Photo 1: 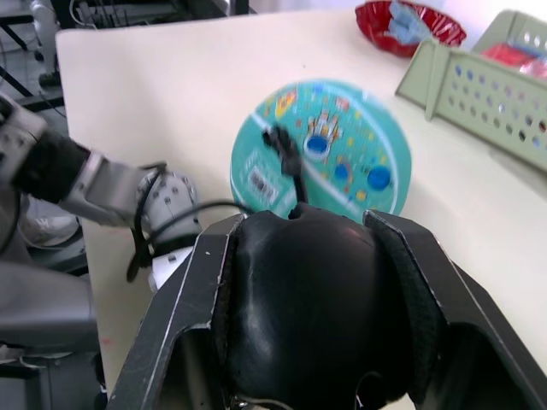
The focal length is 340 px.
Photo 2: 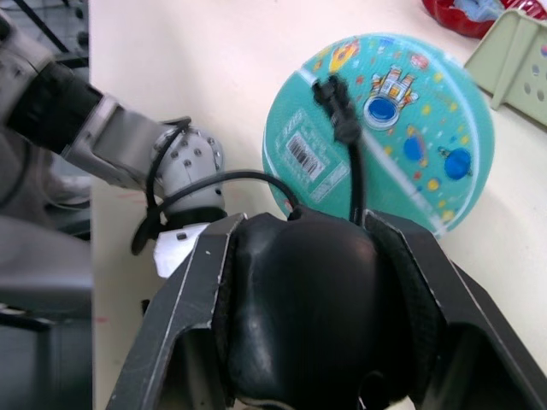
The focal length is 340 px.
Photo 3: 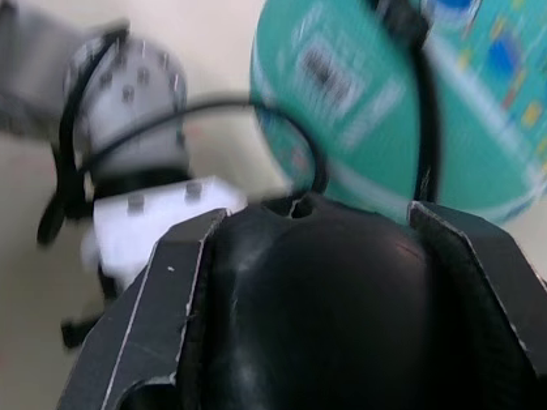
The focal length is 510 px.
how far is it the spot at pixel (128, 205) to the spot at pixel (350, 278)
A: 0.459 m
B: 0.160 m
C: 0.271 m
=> B
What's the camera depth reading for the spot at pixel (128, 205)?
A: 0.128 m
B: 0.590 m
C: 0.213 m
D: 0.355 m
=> C
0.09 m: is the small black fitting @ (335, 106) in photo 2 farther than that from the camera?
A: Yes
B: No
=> A
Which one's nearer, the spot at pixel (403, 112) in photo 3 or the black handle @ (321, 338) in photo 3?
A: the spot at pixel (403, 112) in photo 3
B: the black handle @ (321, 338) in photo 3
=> B
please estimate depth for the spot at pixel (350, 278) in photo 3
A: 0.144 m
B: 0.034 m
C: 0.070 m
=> C
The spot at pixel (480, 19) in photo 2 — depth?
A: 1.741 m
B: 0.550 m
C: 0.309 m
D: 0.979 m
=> B
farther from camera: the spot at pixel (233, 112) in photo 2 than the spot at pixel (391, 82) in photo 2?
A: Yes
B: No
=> A
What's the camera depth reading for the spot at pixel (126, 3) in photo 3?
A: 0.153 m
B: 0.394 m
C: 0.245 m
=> B
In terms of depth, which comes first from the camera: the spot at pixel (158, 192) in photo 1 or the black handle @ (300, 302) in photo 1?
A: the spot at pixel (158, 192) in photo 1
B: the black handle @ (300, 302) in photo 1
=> B
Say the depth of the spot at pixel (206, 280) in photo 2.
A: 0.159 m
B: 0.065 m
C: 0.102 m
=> B
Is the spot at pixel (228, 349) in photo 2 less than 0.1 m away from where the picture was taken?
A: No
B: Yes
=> B
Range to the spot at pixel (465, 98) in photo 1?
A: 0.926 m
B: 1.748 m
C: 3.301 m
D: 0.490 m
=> D
